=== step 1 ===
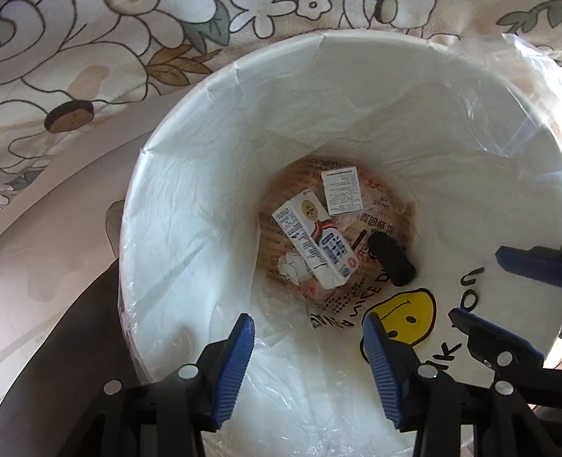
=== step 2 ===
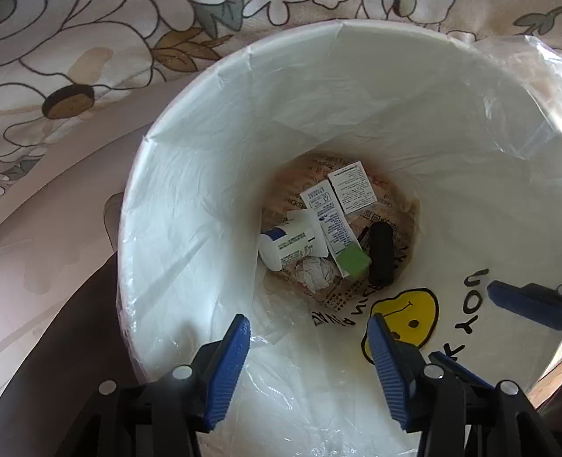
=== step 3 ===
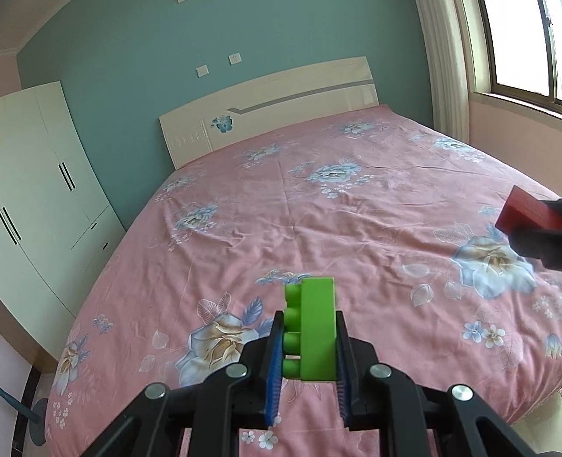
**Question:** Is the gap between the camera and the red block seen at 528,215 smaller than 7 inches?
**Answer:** Yes.

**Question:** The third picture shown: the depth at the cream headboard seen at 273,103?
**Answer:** Approx. 79.2 inches.

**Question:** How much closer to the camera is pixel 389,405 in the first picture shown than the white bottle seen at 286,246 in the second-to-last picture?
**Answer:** 9.6 inches.

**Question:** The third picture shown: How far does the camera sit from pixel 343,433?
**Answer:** Approx. 11.8 inches.

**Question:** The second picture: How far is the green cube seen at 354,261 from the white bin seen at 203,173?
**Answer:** Approx. 9.4 inches.

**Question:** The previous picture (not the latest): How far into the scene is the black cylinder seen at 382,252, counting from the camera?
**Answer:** Approx. 13.1 inches.

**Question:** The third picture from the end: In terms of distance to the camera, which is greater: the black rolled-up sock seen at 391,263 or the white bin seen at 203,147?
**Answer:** The black rolled-up sock.

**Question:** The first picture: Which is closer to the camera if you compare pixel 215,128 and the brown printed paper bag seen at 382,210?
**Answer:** Pixel 215,128.

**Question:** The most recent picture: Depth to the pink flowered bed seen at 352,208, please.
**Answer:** Approx. 31.3 inches.

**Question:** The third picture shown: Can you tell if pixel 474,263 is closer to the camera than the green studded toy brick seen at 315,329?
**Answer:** No.

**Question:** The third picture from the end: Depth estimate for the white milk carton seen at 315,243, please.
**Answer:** Approx. 12.8 inches.

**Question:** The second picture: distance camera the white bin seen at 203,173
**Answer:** Approx. 5.1 inches.

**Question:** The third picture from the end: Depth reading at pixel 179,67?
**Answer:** Approx. 3.7 inches.

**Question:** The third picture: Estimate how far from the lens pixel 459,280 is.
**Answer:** Approx. 17.5 inches.

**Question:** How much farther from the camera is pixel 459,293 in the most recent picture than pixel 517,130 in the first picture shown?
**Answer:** 13.5 inches.

